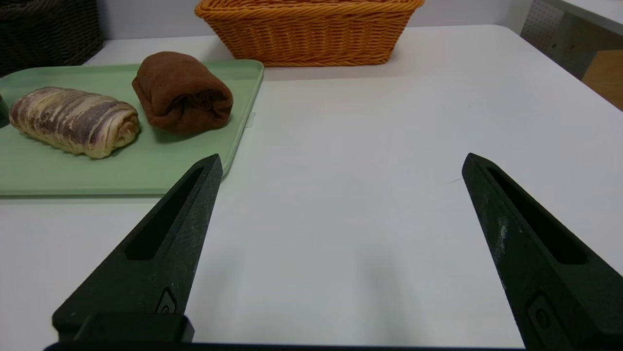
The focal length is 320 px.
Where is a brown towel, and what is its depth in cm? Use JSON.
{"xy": [185, 96], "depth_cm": 30.7}
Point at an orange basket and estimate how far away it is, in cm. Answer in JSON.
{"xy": [278, 32], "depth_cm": 41.1}
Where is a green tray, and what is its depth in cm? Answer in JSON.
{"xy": [42, 171], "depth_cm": 30.3}
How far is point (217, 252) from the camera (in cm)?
22.6
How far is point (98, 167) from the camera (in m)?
0.304
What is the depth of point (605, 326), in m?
0.061
